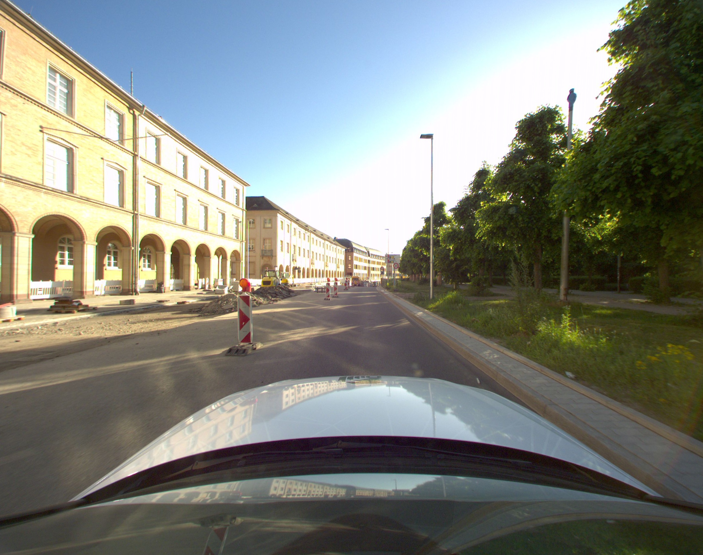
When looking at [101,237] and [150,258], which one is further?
[150,258]

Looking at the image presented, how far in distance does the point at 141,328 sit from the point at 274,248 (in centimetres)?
3896

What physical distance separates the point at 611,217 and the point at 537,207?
18.4ft

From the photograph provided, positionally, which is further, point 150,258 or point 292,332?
point 150,258

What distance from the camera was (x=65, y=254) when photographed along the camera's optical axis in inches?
772

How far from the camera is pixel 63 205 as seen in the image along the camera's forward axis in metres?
14.5

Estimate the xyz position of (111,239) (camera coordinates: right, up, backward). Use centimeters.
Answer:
(-1905, 281, -2047)

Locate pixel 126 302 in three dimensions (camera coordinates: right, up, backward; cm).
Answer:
(-1262, -146, -1444)

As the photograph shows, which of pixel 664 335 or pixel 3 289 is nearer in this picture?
pixel 664 335

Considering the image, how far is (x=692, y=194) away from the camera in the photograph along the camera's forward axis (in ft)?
22.2

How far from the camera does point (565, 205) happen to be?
849 centimetres

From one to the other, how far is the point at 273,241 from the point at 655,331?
46.6 meters

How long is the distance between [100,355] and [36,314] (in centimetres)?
976

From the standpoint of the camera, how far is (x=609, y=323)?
736cm

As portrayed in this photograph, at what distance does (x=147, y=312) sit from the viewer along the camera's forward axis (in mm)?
13016

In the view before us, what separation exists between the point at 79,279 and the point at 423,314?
1982 centimetres

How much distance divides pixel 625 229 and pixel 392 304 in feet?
42.5

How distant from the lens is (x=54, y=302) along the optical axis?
13.8m

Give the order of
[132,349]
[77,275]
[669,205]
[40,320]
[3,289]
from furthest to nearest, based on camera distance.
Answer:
[77,275]
[3,289]
[40,320]
[669,205]
[132,349]

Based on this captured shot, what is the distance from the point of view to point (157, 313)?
1286 cm

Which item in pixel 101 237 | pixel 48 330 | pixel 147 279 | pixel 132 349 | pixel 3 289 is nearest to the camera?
pixel 132 349

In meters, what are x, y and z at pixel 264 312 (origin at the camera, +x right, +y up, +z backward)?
(-4.08, -1.61, -11.68)

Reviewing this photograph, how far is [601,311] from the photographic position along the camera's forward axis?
998 cm
